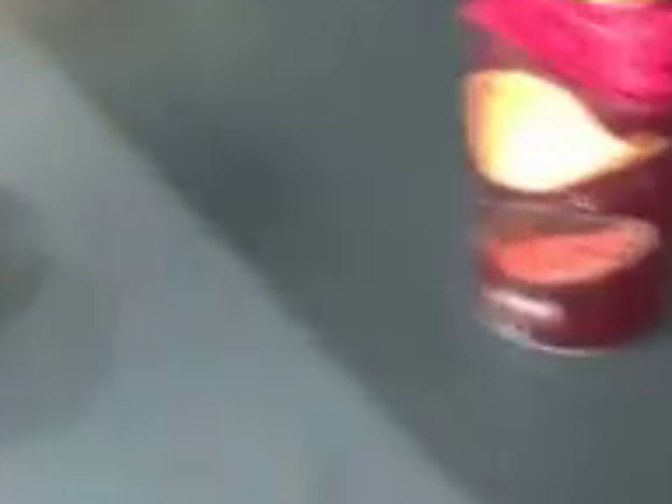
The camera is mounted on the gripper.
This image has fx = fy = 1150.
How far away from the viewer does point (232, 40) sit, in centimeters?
49.1 centimeters
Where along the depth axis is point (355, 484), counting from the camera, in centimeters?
35.2 centimeters
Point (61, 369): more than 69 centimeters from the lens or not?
no
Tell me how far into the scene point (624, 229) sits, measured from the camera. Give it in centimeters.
32.1 centimeters
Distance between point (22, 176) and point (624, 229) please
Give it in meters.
0.240 meters
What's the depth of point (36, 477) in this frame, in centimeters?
36.0 centimeters
